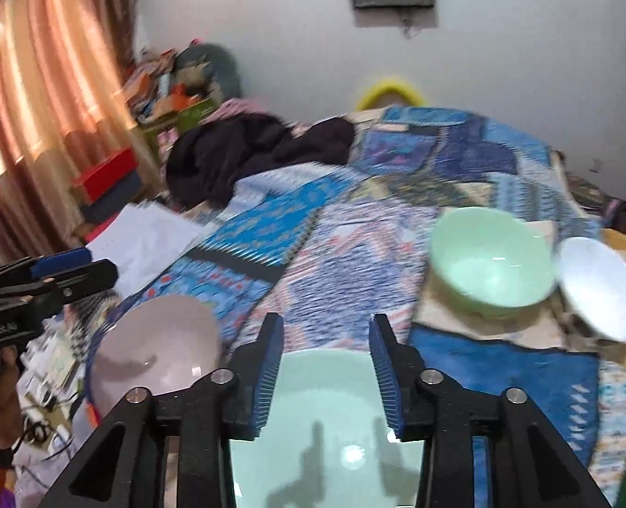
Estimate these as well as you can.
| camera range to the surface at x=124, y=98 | 4.0 ft |
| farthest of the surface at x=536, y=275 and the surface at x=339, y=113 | the surface at x=339, y=113 |
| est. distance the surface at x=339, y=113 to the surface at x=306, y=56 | 1.2 ft |
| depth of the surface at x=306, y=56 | 4.0 ft |
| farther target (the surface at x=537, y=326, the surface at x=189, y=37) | the surface at x=189, y=37 |
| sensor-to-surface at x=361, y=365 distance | 0.7 ft |
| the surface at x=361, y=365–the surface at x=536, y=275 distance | 0.6 ft |
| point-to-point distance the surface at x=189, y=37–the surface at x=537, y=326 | 6.6 ft |
